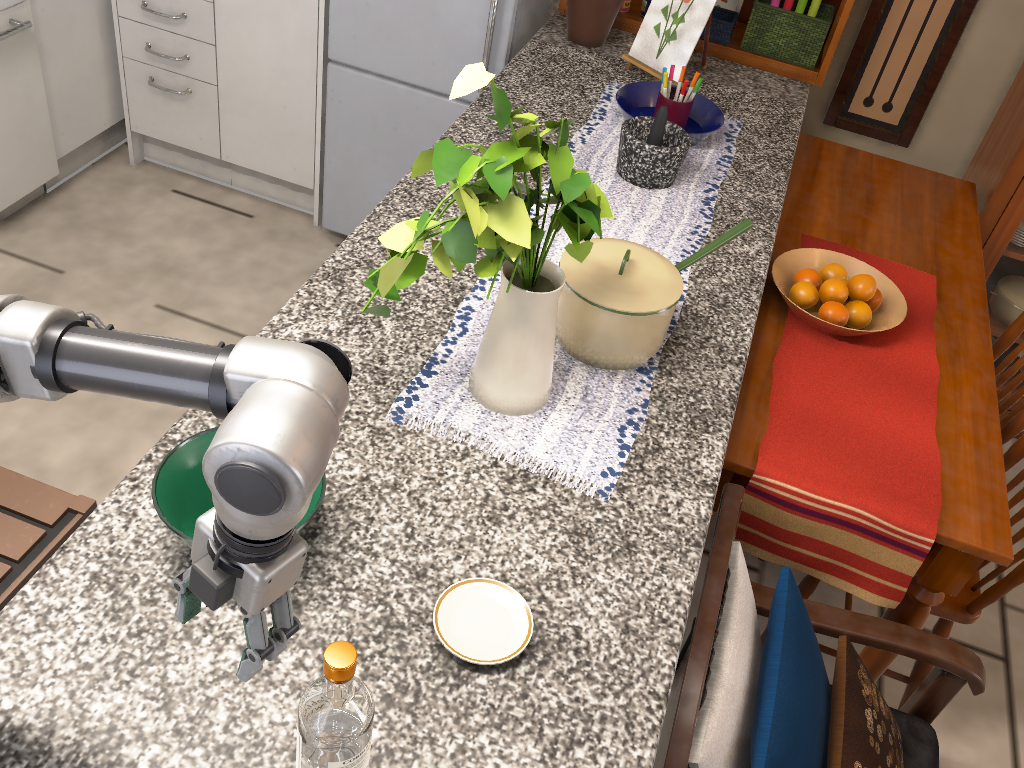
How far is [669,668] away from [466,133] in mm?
1528

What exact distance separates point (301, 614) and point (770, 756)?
0.73m

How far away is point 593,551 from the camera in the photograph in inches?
57.95

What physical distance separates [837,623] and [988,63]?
2.12 m

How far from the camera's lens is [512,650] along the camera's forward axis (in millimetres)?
1301

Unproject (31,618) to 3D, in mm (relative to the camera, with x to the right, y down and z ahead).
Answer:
(-621, 303, 1240)

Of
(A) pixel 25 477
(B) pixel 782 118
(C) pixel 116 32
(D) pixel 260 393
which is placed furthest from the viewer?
(C) pixel 116 32

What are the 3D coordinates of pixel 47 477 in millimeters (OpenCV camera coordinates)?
(-1226, 247, 2533)

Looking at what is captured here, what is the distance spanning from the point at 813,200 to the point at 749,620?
4.995 feet

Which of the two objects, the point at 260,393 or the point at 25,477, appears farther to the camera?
the point at 25,477

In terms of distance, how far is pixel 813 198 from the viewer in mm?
2746

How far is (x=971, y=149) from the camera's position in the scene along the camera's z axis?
3.25 m

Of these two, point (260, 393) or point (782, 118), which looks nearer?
point (260, 393)

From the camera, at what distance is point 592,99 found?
8.813ft

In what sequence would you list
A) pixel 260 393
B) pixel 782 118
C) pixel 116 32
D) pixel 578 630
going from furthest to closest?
1. pixel 116 32
2. pixel 782 118
3. pixel 578 630
4. pixel 260 393

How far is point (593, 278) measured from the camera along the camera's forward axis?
1725 millimetres

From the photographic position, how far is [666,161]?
7.527 ft

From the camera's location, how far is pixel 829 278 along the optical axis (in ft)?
7.71

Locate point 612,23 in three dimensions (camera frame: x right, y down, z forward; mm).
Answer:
(308, -1106, 2942)

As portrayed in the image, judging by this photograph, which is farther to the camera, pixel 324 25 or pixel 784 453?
pixel 324 25

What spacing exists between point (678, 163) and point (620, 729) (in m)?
1.48

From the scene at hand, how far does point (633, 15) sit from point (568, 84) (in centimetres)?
56.7

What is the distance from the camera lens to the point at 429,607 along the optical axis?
1.35m
